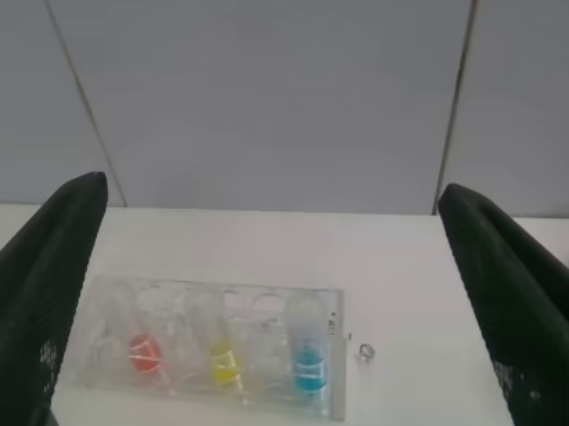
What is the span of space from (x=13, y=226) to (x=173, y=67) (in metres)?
0.34

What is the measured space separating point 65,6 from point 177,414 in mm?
406

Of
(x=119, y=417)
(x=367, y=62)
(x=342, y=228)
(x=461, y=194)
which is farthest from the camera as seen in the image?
(x=342, y=228)

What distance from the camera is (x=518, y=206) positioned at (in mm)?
534

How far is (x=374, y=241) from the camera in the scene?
531 mm

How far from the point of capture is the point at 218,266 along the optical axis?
516 mm

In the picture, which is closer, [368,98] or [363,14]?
[363,14]

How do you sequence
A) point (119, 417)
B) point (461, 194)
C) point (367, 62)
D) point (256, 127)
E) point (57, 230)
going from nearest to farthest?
1. point (57, 230)
2. point (461, 194)
3. point (119, 417)
4. point (367, 62)
5. point (256, 127)

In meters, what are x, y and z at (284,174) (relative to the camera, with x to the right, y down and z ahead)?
(-0.002, -0.045, 0.537)

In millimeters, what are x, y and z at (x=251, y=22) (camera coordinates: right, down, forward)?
(-32, -179, 422)

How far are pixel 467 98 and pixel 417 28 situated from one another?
0.09m

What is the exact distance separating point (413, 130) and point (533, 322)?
41.8 cm

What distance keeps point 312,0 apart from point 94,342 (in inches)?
15.49

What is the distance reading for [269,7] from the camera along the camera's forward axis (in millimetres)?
412

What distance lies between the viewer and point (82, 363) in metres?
0.43

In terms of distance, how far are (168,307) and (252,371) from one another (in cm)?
9.3

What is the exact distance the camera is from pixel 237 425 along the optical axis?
0.38 m

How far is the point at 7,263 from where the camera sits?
0.08 metres

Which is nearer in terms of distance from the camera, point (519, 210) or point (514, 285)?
point (514, 285)

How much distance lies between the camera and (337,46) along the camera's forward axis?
1.412 feet

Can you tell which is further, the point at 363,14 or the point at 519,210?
the point at 519,210

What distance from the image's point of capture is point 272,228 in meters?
0.55

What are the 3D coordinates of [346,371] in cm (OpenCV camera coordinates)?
(5.5, 14.3, 41.3)
